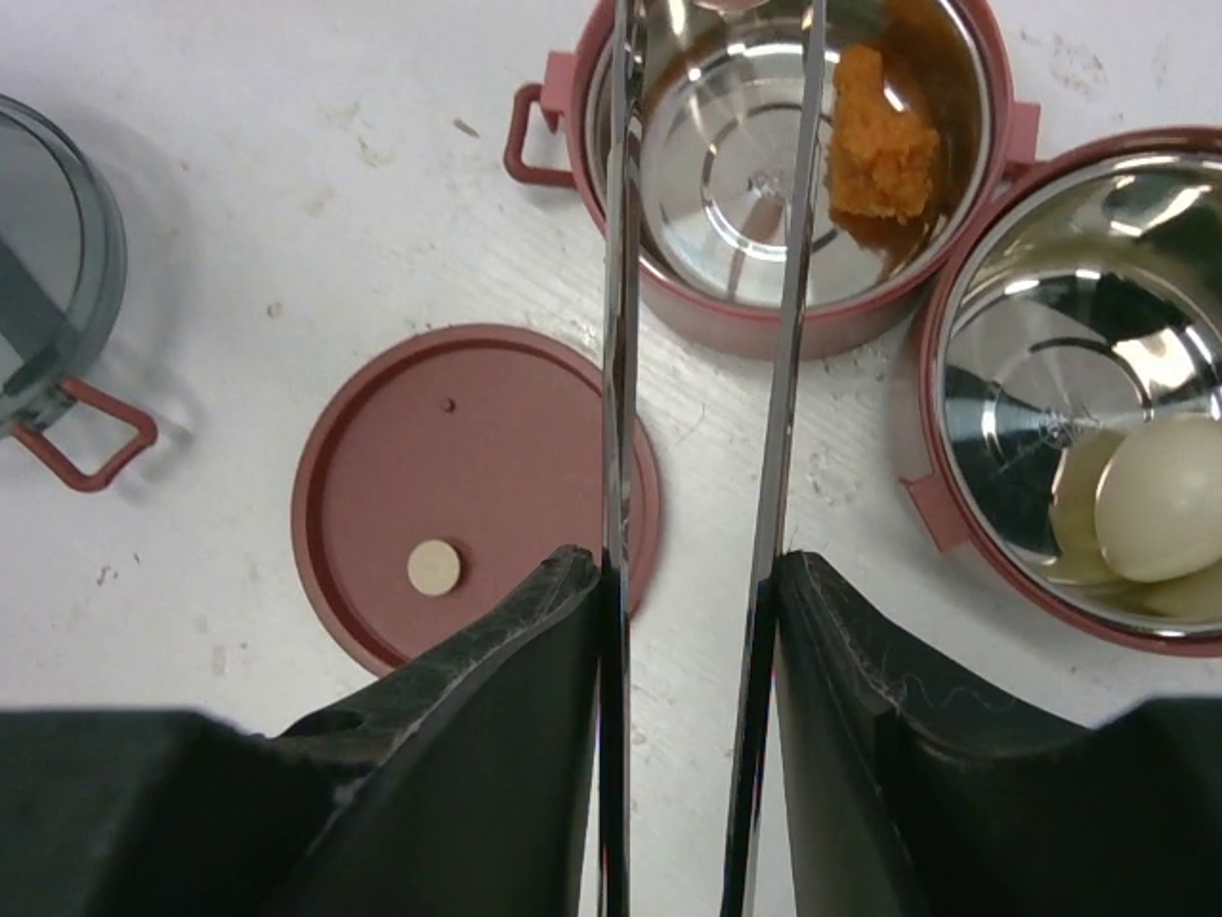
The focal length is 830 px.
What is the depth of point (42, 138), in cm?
31.2
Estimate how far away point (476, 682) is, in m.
0.08
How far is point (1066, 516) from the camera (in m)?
0.31
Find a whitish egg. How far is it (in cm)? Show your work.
Location: (1182, 478)
Opposite edges: (1160, 422), (1197, 570)
Size in the image = sqrt((1197 - 1160)^2 + (570 - 422)^2) = 153 px
Physical size ≈ 5.0 cm
Depth = focal length * physical size / size in the image = 830 * 5.0 / 153 = 27.1 cm
